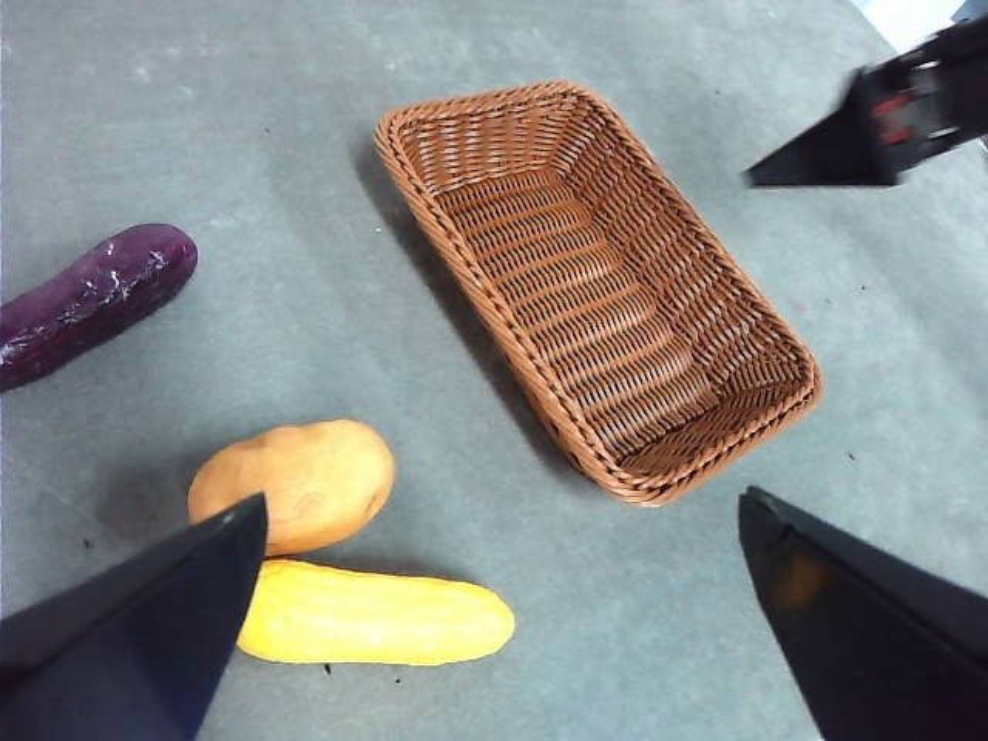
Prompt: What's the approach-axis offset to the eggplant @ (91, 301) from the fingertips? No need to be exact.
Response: Around 23 centimetres

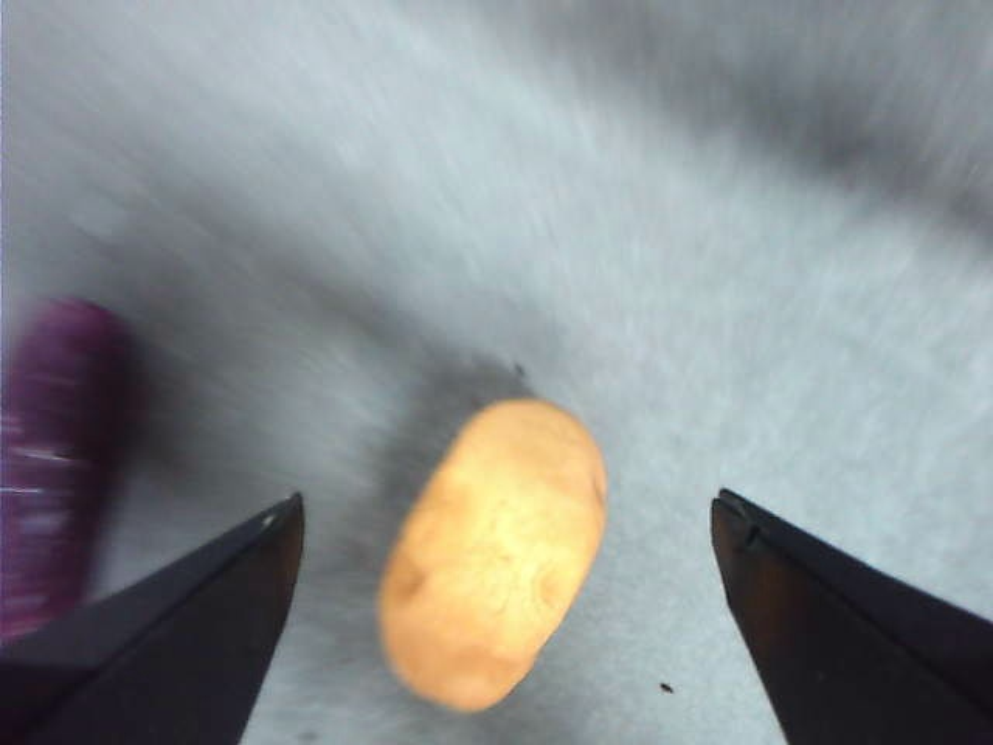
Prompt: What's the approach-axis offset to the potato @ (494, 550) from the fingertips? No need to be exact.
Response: Around 5 centimetres

